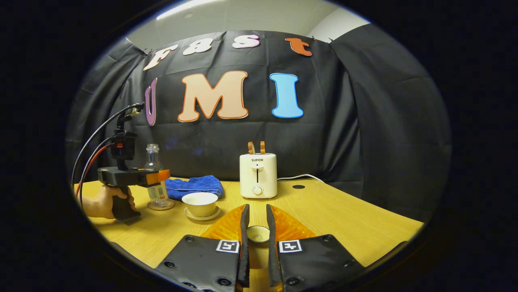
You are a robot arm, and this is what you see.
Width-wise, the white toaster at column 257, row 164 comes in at 5.0 inches.
